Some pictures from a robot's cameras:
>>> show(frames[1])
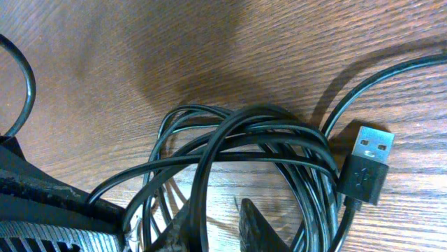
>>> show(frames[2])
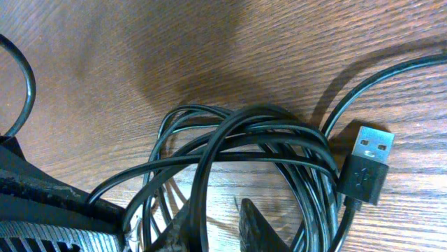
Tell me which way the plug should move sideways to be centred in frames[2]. left
